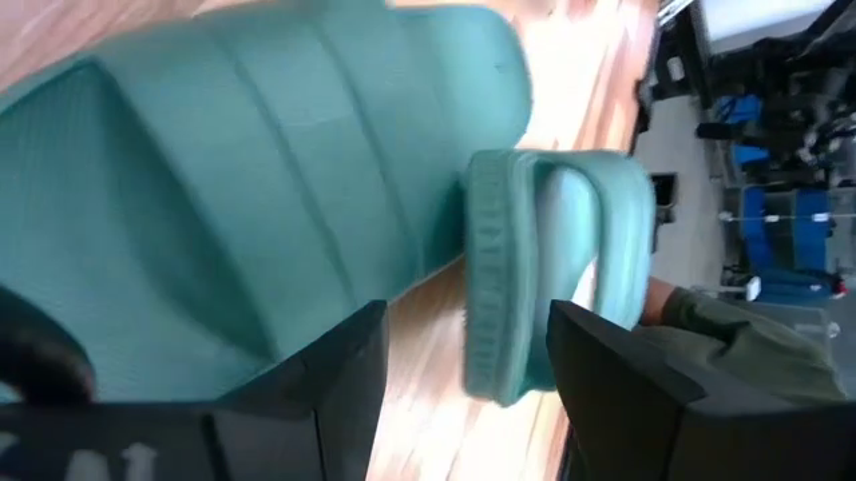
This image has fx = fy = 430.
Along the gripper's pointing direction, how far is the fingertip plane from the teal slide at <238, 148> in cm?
0.8 centimetres.

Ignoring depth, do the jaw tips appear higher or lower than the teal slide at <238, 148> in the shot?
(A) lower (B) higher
A

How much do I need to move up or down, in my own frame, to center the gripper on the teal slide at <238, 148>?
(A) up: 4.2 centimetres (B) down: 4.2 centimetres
A

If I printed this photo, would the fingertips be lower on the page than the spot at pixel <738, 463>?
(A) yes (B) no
B

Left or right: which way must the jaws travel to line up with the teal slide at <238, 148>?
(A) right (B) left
B

